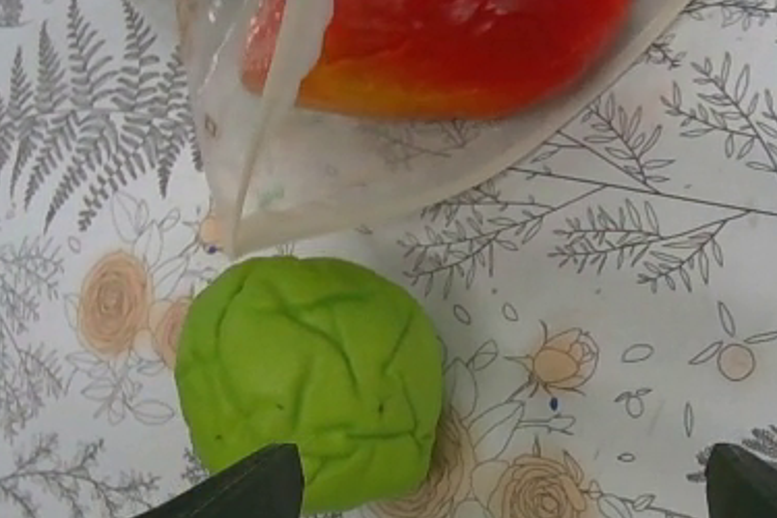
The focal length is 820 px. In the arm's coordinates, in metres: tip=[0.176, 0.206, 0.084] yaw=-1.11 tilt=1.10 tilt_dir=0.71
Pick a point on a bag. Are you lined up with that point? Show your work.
Bag: pixel (284, 195)
Going straight down, the gripper lands at: (625, 476)
Gap right in the picture ≈ -0.117 m
Gap up in the picture ≈ 0.096 m
Picture right, in the arm's axes = (cos(yaw), sin(yaw)) = (cos(-1.11), sin(-1.11)) = (0.445, -0.896)
Picture up, in the arm's axes = (-sin(yaw), cos(yaw)) = (0.896, 0.445)
Move = gap right × picture right + gap up × picture up = -0.117 × (0.445, -0.896) + 0.096 × (0.896, 0.445) = (0.034, 0.148) m
Goal = tip + move = (0.176, 0.206) + (0.034, 0.148) = (0.210, 0.354) m
Distance to move = √(0.034² + 0.148²) = 0.152 m
Lined up (within 0.02 m)? 0.152 ≥ 0.02, so no
